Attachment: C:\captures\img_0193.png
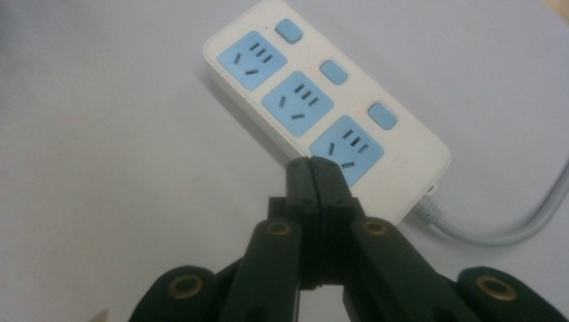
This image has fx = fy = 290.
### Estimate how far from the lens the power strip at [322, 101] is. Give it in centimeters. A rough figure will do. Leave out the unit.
18

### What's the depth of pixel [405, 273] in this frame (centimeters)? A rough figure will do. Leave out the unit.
6

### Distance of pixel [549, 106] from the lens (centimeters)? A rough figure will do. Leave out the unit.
22

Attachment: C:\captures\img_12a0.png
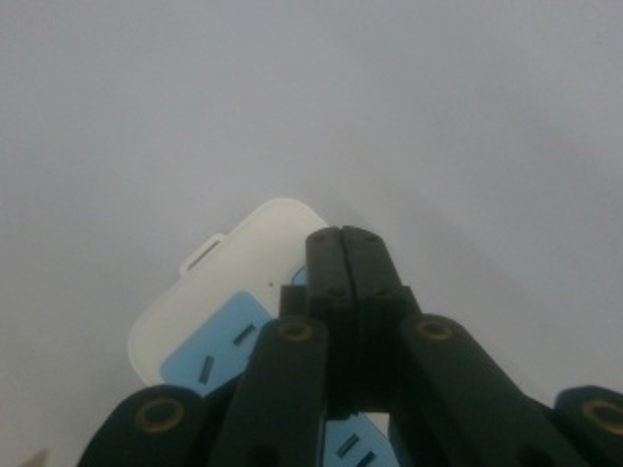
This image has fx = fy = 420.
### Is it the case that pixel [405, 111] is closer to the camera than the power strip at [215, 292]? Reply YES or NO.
NO

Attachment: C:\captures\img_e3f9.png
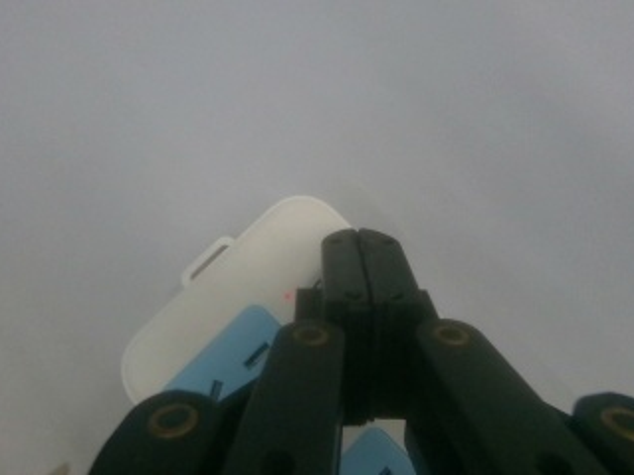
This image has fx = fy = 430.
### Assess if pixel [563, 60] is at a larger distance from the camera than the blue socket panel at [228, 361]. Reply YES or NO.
YES

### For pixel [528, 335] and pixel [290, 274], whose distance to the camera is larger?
pixel [528, 335]

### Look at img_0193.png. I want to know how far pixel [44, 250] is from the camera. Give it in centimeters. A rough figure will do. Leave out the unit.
18

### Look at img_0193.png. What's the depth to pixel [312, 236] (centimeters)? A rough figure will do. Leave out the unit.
8

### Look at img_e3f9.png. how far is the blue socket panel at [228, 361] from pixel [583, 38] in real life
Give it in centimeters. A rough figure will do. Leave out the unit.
17

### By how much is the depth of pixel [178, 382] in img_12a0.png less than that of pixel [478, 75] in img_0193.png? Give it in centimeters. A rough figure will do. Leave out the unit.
11

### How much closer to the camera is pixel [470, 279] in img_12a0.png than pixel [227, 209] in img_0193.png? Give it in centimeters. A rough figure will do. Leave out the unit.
3

